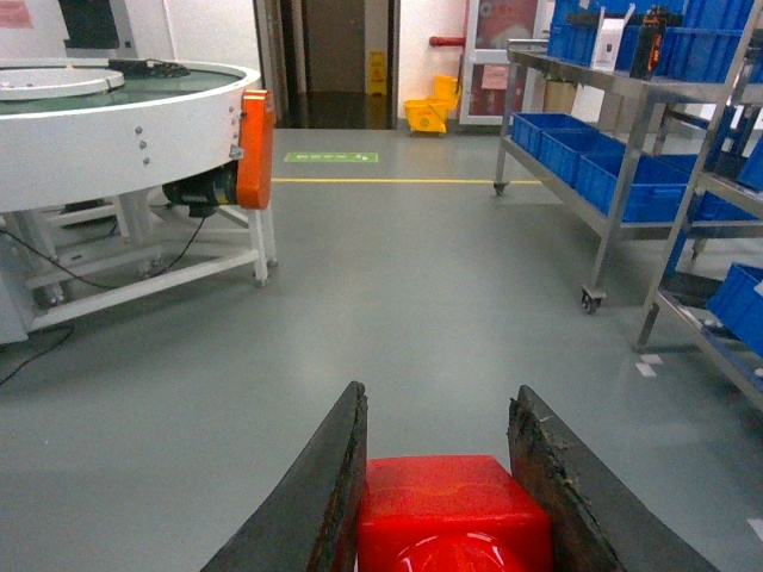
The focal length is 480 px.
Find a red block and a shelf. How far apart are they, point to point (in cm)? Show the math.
Red block: pixel (453, 513), depth ≈ 7.9 cm
Shelf: pixel (622, 191), depth ≈ 175.2 cm
Offset in the image plane ≈ 95.9 cm
Depth offset = 175.2 − 7.9 = 167.3 cm
Total distance = √(offset in the image plane² + depth offset²) = √(95.9² + 167.3²) = 192.8 cm
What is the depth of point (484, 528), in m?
0.077
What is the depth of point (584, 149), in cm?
261.6
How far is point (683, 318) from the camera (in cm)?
153.1
